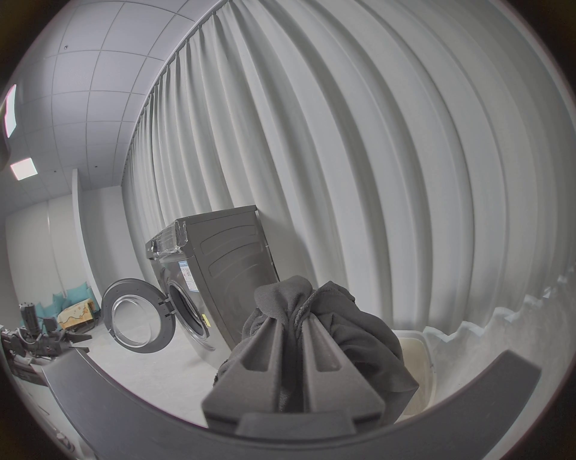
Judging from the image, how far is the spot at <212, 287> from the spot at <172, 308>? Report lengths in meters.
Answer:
0.527 meters
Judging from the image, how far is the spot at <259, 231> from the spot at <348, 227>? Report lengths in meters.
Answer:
0.410 meters
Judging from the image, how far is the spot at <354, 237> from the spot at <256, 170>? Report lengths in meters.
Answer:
0.550 meters
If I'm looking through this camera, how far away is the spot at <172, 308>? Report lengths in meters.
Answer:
0.697 meters
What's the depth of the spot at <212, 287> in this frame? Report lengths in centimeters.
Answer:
47.3 centimeters
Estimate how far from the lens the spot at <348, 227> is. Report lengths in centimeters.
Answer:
61.6 centimeters
